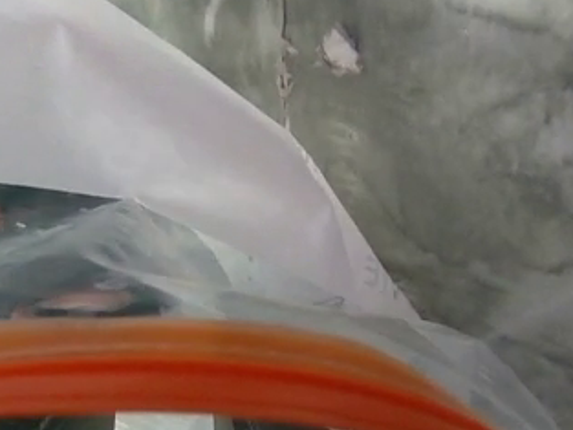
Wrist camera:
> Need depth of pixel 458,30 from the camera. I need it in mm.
72 mm
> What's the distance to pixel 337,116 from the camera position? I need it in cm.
9.0 cm
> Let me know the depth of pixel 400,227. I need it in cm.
9.4 cm
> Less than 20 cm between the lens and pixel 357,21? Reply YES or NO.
YES
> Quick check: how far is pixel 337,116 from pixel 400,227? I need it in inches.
0.6 in
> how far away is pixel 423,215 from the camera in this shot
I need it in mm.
90 mm
